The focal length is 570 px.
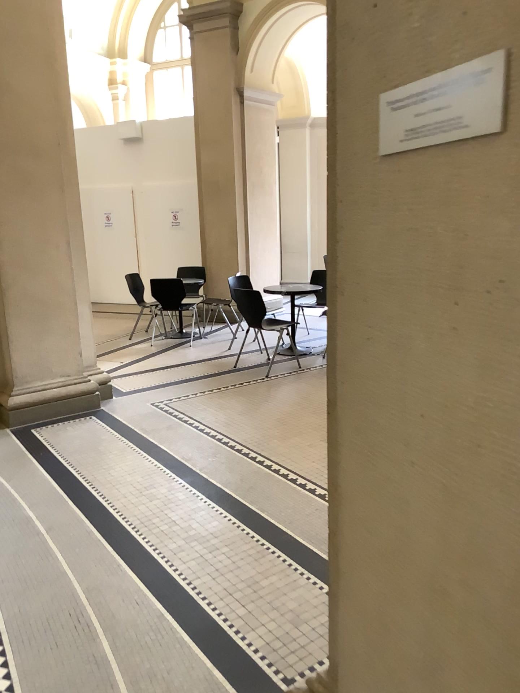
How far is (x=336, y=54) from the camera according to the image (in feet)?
3.32

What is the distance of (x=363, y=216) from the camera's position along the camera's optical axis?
3.03 ft

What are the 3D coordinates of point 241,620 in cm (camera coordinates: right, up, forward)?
(-7, -102, 213)

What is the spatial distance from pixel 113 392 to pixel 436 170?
179 inches

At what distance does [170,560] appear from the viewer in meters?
2.51

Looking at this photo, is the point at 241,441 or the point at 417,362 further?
the point at 241,441

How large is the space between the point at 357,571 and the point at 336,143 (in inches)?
31.6

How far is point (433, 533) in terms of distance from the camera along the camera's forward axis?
832mm

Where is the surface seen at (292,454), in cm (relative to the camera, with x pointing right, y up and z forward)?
(20, -70, 362)

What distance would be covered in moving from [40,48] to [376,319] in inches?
164

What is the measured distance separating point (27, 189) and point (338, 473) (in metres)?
3.80

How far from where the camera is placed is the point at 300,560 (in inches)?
97.8

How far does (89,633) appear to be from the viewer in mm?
2086

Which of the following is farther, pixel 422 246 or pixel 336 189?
pixel 336 189

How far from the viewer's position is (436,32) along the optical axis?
2.34 ft

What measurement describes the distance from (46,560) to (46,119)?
3.11 metres

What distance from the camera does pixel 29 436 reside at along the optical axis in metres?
4.09

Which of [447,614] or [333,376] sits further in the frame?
[333,376]

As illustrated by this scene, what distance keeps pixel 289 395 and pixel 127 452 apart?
4.94 feet

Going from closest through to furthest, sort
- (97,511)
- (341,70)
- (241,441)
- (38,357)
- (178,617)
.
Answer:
(341,70), (178,617), (97,511), (241,441), (38,357)

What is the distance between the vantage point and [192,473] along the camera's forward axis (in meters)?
3.39

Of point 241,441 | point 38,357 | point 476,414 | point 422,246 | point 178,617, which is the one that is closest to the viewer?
point 476,414

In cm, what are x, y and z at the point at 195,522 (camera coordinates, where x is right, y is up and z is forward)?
(-33, -88, 283)
